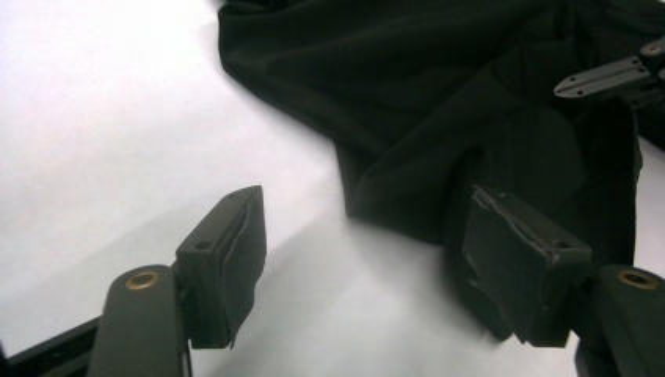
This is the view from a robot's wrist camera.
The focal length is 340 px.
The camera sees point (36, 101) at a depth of 140 millimeters.
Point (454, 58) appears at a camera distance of 210 millimeters.
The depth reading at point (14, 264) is 109 millimeters.
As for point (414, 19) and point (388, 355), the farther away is point (414, 19).
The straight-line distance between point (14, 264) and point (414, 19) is 224 millimeters.
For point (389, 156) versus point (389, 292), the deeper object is point (389, 156).
